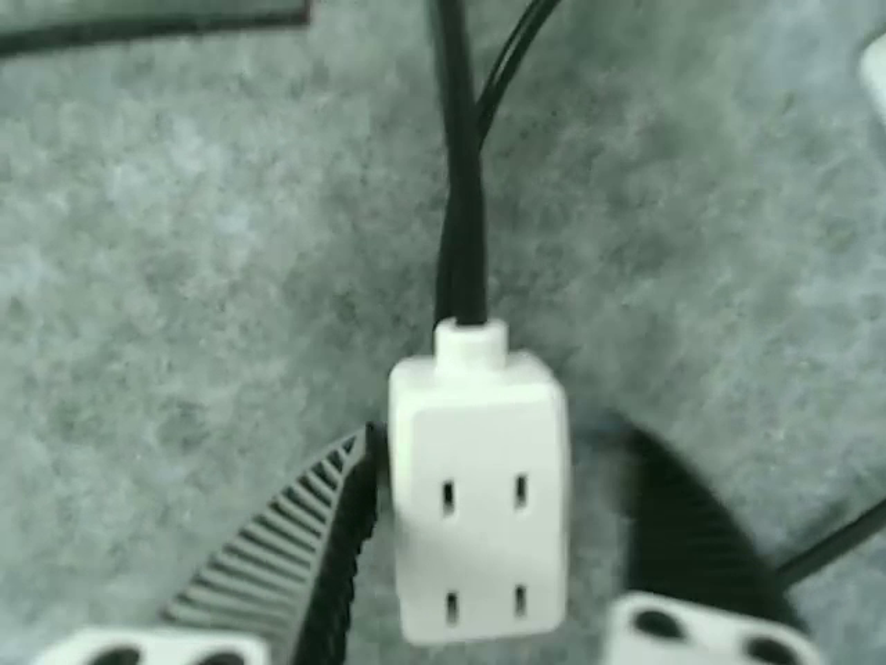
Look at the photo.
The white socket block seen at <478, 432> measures 0.029 metres across.
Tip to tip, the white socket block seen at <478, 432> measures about 0.053 metres.
